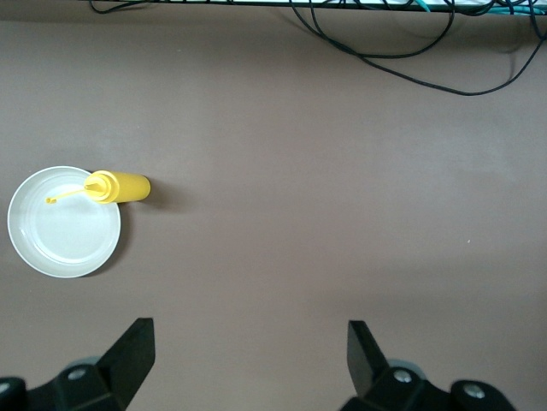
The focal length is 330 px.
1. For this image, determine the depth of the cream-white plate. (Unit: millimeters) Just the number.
600
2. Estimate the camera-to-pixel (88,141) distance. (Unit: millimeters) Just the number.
601
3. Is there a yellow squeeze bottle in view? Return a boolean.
true
